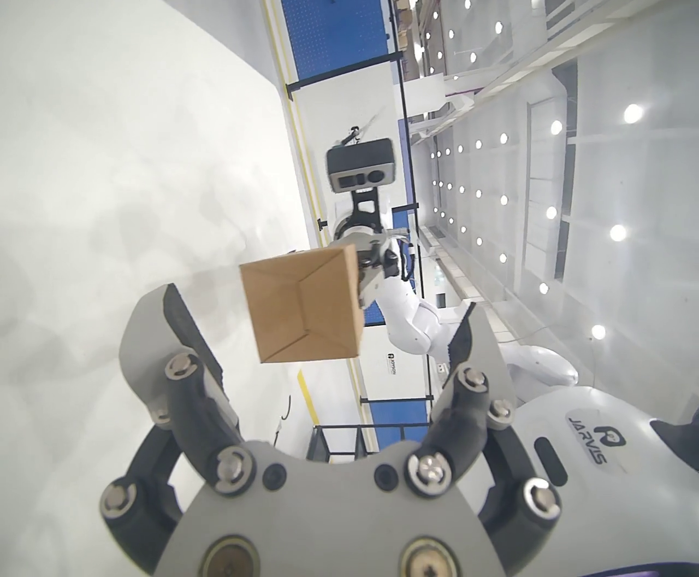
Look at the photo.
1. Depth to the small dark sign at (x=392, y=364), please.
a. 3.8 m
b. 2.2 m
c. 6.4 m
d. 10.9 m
a
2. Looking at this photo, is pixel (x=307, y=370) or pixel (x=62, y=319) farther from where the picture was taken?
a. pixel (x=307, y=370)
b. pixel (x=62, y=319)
a
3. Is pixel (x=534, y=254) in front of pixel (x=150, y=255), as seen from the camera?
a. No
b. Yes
a
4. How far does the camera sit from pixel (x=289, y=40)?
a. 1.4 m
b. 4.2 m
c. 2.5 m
c
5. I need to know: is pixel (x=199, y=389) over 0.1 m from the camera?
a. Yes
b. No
b
